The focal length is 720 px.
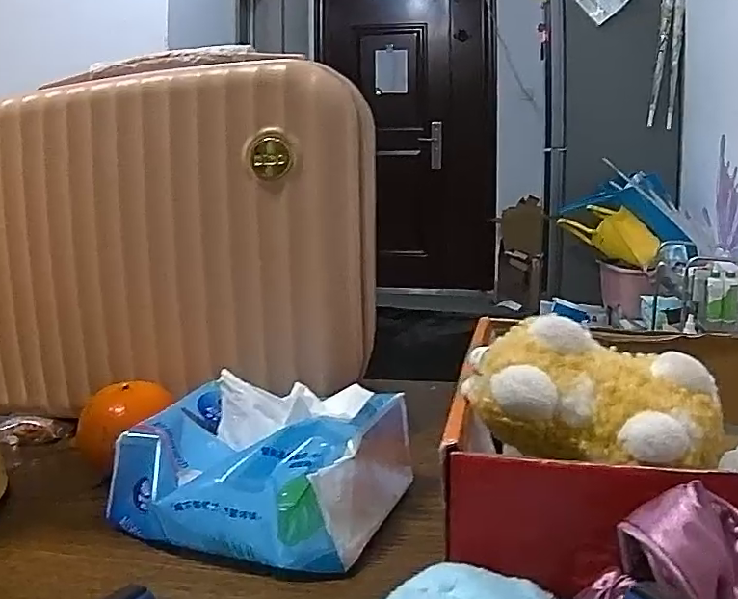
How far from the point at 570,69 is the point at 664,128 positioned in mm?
454

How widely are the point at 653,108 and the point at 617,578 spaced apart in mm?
2897

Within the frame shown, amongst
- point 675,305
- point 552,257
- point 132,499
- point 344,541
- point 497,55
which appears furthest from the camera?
point 497,55

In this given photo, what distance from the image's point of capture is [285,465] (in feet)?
1.021

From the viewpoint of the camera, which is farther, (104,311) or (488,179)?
(488,179)

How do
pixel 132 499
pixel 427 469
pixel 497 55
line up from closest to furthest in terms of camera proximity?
pixel 132 499, pixel 427 469, pixel 497 55

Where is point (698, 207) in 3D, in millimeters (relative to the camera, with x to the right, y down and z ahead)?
(1232, -383, 2524)

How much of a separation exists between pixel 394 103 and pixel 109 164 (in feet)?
14.299

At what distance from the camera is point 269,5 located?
3.845m

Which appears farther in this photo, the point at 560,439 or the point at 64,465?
the point at 64,465

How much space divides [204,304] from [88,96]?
15.3 cm

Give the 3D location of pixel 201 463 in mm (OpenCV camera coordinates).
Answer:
(-81, 78, 335)

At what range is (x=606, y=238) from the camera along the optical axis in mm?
2574

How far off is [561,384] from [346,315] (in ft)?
0.663

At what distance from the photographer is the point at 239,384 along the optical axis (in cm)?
33.6

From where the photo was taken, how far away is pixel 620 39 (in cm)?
272.7

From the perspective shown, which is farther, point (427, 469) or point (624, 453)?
point (427, 469)

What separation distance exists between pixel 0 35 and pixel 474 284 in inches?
128.42

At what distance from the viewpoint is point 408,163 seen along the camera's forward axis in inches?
183.72

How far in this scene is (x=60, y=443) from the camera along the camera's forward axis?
44.8 cm

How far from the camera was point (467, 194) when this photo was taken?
4638 mm

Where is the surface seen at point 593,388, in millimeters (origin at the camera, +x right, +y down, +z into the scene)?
(83, 32, 257)

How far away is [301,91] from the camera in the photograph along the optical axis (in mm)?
405
